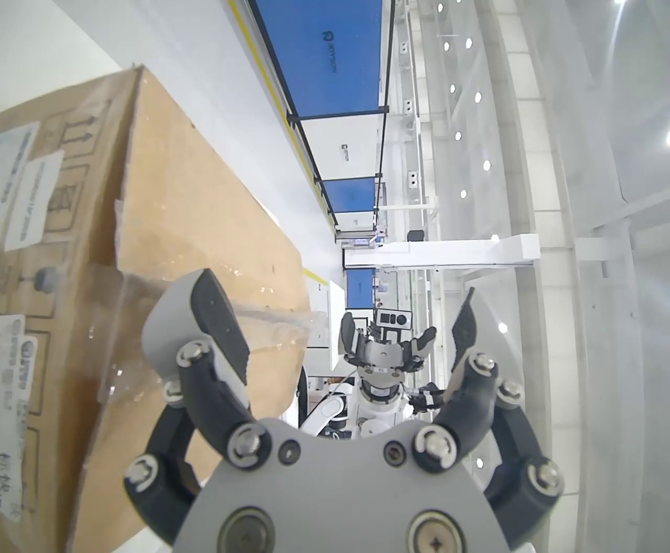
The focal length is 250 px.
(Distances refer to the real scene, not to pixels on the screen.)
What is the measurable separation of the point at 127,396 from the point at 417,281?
668.7 cm

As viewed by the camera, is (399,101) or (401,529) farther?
(399,101)

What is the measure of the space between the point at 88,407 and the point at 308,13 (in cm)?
264.0

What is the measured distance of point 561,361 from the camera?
3.591 meters

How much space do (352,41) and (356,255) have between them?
441.9cm

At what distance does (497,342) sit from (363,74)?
9.477 feet

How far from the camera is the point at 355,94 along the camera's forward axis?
2.489 m

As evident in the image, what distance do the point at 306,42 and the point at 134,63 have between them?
1642 mm

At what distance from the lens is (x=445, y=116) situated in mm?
5712

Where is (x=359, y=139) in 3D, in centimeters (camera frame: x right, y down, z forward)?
(22.1, -173.0, 312.2)

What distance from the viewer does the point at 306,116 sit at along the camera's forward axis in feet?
9.348

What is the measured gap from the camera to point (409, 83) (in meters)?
5.492

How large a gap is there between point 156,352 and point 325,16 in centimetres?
262.5

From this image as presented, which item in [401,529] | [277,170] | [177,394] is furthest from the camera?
[277,170]

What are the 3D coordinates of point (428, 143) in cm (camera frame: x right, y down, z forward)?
(203.7, -315.2, 584.8)

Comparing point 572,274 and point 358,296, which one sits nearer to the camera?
point 572,274

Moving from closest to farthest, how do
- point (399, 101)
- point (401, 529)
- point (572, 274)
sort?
point (401, 529) → point (572, 274) → point (399, 101)

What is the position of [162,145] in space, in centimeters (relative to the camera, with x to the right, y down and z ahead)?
(-9.9, -7.1, 13.1)

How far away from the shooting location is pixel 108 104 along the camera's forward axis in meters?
0.111

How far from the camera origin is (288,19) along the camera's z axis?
181.3 cm

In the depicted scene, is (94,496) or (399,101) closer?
(94,496)

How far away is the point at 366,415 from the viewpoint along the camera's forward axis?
0.406 meters

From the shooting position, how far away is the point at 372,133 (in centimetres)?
302.5
